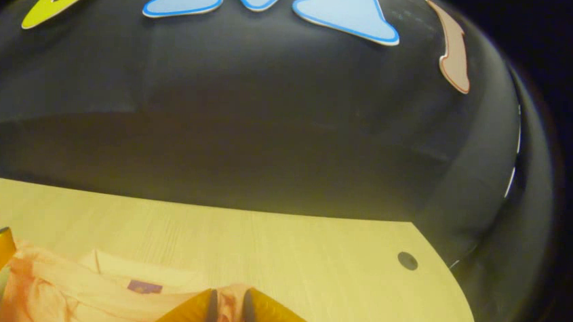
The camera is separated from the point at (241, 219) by 0.330 metres.
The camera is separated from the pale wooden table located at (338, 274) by 0.270 metres.
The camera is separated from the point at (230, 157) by 0.306 metres.
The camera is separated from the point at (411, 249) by 0.379 metres.
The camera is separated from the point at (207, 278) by 0.201 metres.
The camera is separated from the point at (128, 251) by 0.191 metres.
